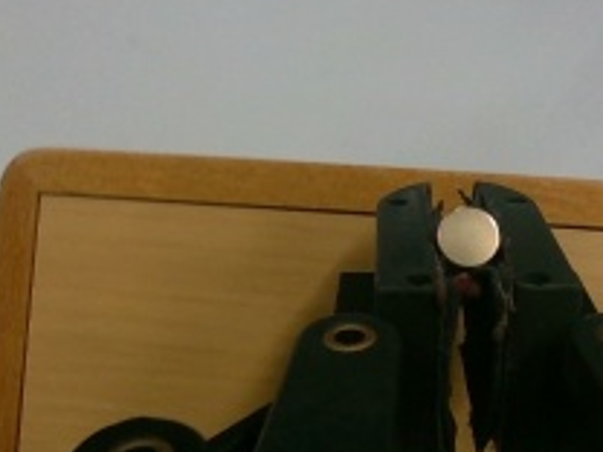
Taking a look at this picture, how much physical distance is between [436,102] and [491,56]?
38mm

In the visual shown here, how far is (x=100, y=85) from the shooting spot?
27.1 cm

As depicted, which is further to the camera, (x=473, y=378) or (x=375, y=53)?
(x=375, y=53)

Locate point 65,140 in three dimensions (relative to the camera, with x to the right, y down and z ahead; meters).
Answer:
(-0.088, -0.033, 0.253)

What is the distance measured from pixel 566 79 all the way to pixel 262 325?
0.655ft

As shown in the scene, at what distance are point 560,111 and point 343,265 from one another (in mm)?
173

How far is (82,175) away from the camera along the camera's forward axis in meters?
0.111

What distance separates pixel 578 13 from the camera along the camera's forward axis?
273 mm

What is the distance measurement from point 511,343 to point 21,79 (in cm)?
25.9

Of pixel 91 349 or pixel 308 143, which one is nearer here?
pixel 91 349

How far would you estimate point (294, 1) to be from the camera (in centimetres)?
29.5

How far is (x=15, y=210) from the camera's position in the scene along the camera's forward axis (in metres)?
0.112

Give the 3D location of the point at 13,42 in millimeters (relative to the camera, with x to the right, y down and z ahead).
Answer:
(-124, -81, 294)

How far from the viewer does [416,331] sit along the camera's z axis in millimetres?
74

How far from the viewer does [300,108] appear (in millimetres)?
251

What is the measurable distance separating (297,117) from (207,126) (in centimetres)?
3.5

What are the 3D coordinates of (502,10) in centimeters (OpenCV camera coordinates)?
(9.3, -10.0, 27.8)

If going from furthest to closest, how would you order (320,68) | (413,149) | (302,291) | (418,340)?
(320,68)
(413,149)
(302,291)
(418,340)

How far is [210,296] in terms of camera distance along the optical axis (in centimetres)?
10.5

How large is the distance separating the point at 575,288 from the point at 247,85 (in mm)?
211

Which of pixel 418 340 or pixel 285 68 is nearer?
pixel 418 340

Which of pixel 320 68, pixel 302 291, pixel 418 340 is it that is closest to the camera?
pixel 418 340

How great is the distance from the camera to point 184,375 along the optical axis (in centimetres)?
10.4
